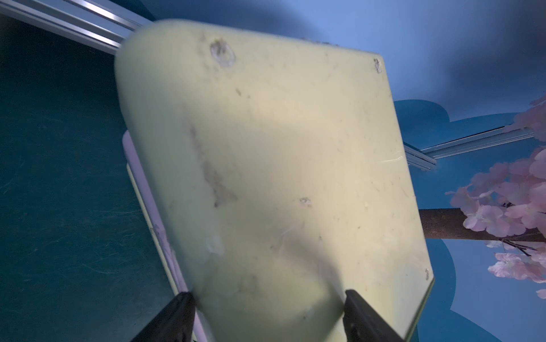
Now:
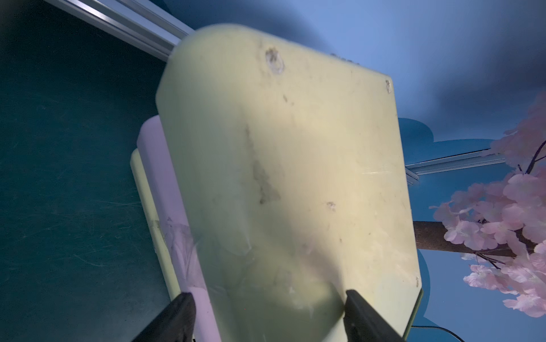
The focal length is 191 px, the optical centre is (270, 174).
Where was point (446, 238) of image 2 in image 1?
[465, 225]
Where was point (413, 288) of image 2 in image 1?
[421, 282]
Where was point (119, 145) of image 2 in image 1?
[117, 156]
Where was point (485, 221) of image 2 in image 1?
[510, 204]
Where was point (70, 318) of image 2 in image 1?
[83, 324]
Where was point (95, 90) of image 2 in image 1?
[91, 105]
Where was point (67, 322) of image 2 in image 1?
[81, 327]
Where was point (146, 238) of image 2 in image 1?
[150, 244]
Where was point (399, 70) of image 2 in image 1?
[399, 49]
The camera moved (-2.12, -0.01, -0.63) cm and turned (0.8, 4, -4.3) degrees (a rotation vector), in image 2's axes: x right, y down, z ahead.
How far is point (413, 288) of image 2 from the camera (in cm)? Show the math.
Same point in image 1: (421, 282)
Lens distortion: small, but non-square pixels can throw off triangulation
Depth by eye ~ 17.0 cm
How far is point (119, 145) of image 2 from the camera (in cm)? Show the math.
Same point in image 1: (117, 156)
Lens distortion: small
Corrected for the turn = (117, 156) rotated by (-0.8, -4, 4.3) degrees = (96, 145)
Parallax in x = 96 - 119 = -23 px
Pixels from centre = 96 - 270 = -174 px
Depth = (focal length * move right - pixels from centre * move ahead) / parallax = (191 * (-2.12) - (-174) * (-0.63)) / (-23) = (-404.92 - 109.62) / (-23) = -514.54 / (-23) = 22.4 cm
